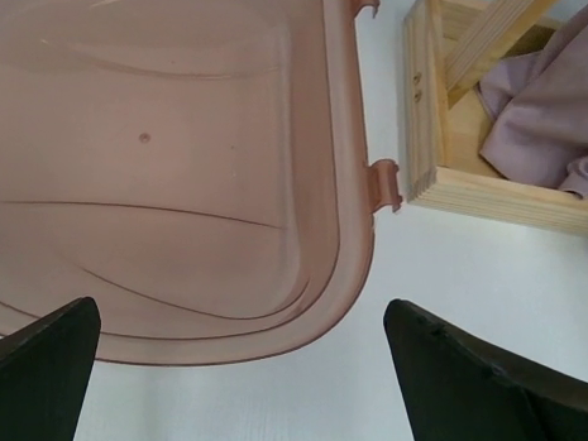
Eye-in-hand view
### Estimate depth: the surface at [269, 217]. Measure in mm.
437 mm from the camera.

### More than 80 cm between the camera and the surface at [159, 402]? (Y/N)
N

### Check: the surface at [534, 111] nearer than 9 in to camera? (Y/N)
N

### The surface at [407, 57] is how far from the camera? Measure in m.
Around 0.556 m.

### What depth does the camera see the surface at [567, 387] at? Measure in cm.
Depth: 8.6 cm.

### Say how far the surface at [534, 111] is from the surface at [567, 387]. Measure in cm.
They're about 51.5 cm apart.

